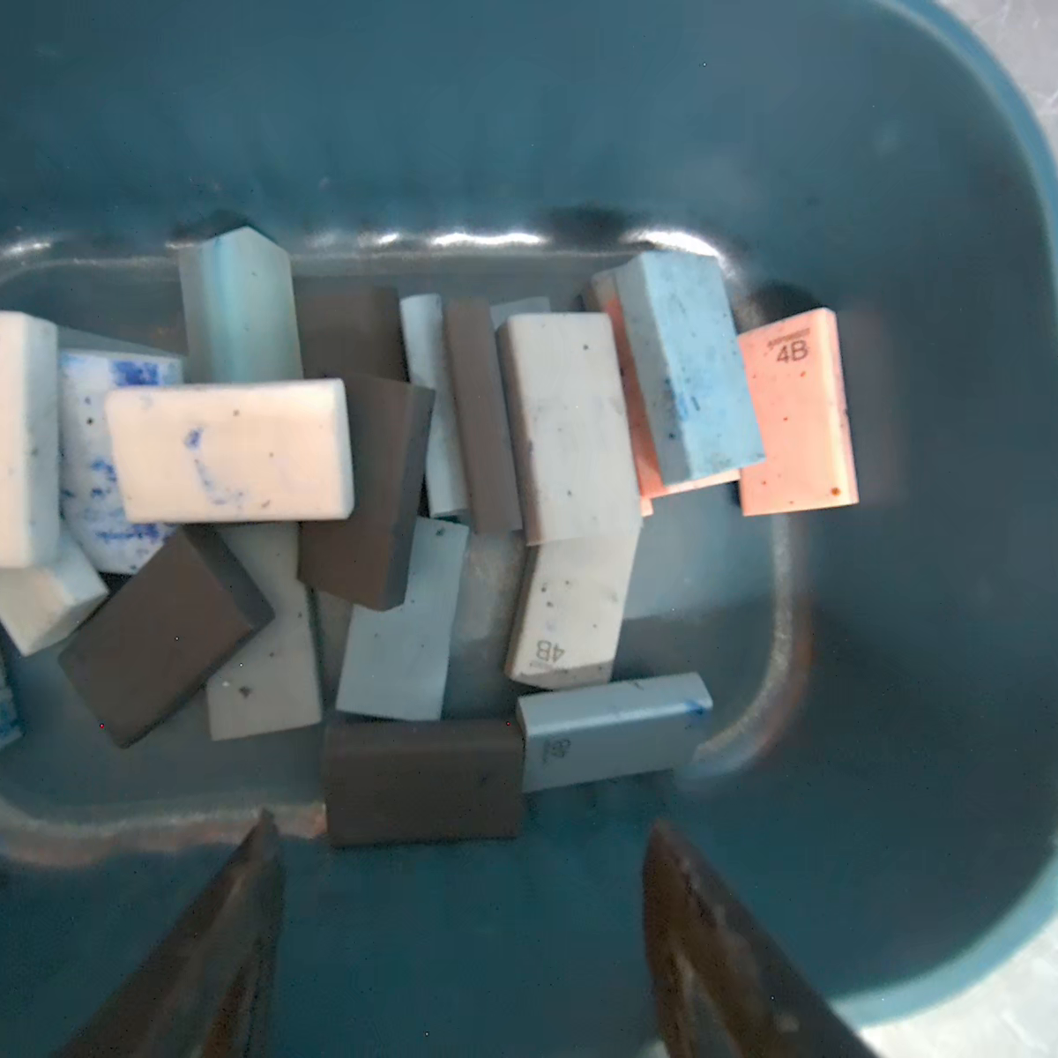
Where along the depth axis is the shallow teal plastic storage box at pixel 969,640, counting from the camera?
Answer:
The distance from the camera to the shallow teal plastic storage box at pixel 969,640 comes out to 120 mm.
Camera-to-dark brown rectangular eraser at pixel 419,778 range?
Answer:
The range from the camera to the dark brown rectangular eraser at pixel 419,778 is 132 mm.
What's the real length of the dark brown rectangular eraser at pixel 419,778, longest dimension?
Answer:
Tip to tip, the dark brown rectangular eraser at pixel 419,778 measures about 44 mm.
